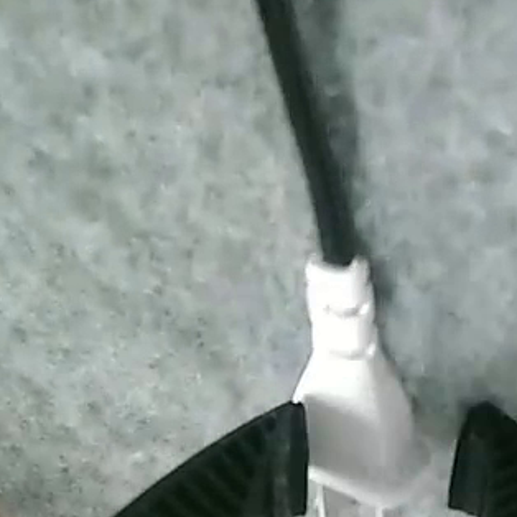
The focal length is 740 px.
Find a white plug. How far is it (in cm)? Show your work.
Location: (369, 456)
Opposite edges: (307, 414), (405, 395)
Span in pixels = √((405 - 307)² + (414 - 395)²) = 100 px
Real span ≈ 1.7 cm
Distance = focal length × real span / span in pixels = 740 × 1.7 / 100 = 12.6 cm
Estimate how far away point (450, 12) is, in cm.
8.5
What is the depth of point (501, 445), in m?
0.109
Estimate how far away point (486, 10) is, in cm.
8.4
